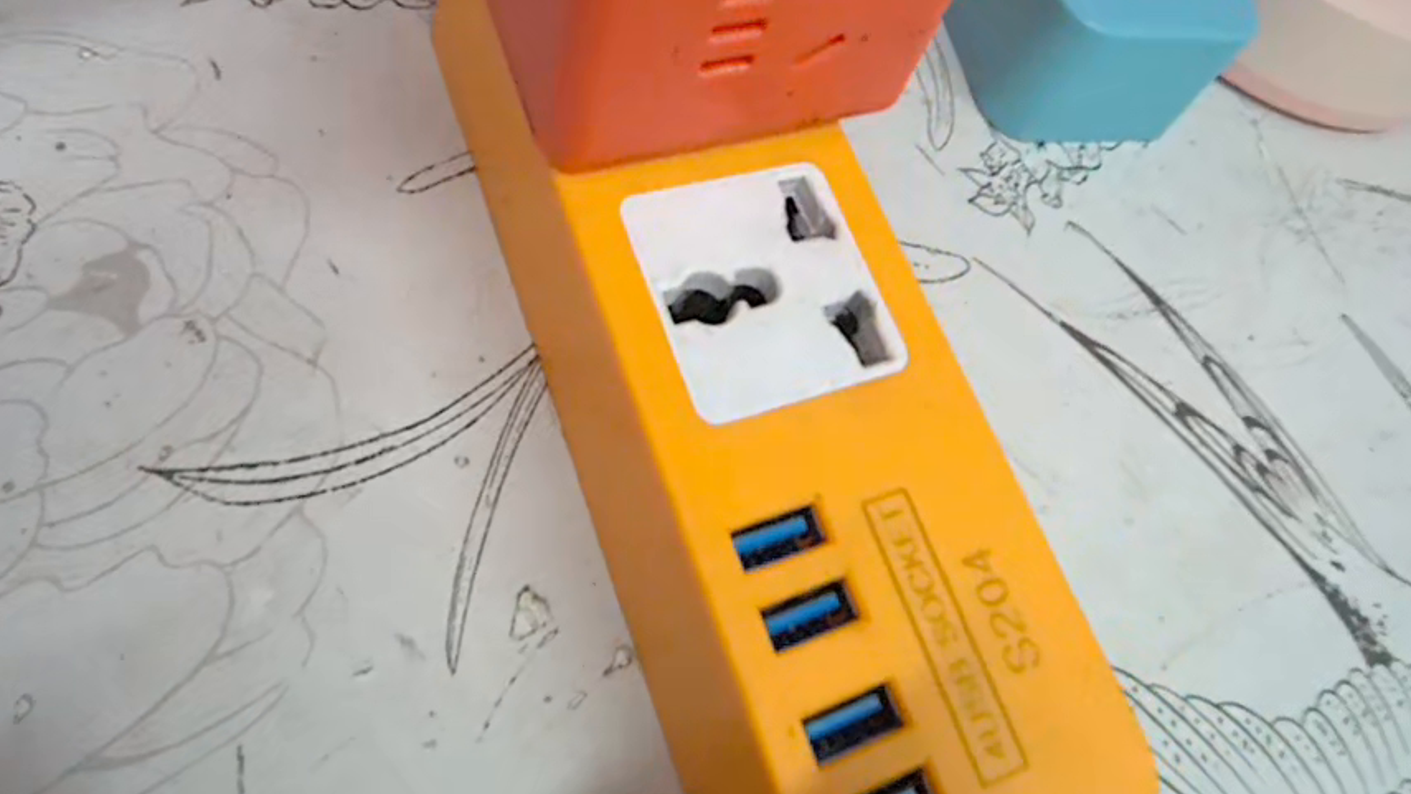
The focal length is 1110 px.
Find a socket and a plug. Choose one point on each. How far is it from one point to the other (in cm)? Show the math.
Socket: at (896, 720), depth ≈ 13.3 cm
Plug: at (1106, 5), depth ≈ 20.5 cm
Gap across the image ≈ 10.8 cm
Depth gap = 20.5 - 13.3 = 7.2 cm
Straight-line distance = √(gap across the image² + depth gap²) = √(10.8² + 7.2²) = 13.0 cm
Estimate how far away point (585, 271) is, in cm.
15.0
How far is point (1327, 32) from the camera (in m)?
0.235
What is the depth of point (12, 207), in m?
0.160
